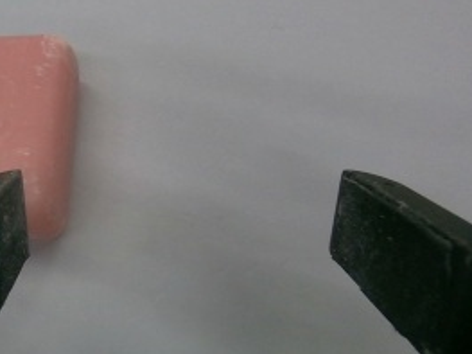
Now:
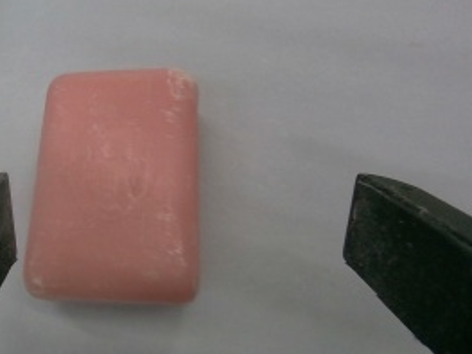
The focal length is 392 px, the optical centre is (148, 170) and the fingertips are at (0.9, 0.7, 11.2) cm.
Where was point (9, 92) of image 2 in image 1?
out of view
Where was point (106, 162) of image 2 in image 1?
out of view
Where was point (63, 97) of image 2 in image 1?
out of view
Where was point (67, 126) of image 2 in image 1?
out of view
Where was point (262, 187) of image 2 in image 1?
[137, 144]
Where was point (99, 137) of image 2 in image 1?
out of view
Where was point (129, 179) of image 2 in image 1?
out of view
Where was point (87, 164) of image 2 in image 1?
out of view
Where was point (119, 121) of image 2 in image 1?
out of view
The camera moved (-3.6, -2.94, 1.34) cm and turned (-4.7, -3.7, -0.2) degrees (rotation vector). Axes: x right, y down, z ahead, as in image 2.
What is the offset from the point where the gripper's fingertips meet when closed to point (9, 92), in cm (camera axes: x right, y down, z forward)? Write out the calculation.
Match in image 1: out of view, so can't triangulate
Depth by eye ~ 16.7 cm
Right of the camera = (x - centre x) * depth / focal length = (9 - 148) * 16.7 / 392 = -5.9 cm
Down from the camera = (y - centre y) * depth / focal length = (92 - 170) * 16.7 / 392 = -3.3 cm
From the fingertips = (right, down, depth) - fingertips = (-5.9, -3.3, 16.7) - (0.9, 0.7, 11.2) = (-6.8, -4.0, 5.5) cm
Between the fingers? no
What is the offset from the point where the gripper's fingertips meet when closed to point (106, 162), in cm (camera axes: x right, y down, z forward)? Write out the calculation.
Match in image 1: out of view, so can't triangulate
Depth by eye ~ 11.9 cm
Right of the camera = (x - centre x) * depth / focal length = (106 - 148) * 11.9 / 392 = -1.3 cm
Down from the camera = (y - centre y) * depth / focal length = (162 - 170) * 11.9 / 392 = -0.2 cm
From the fingertips = (right, down, depth) - fingertips = (-1.3, -0.2, 11.9) - (0.9, 0.7, 11.2) = (-2.2, -0.9, 0.7) cm
Between the fingers? maybe
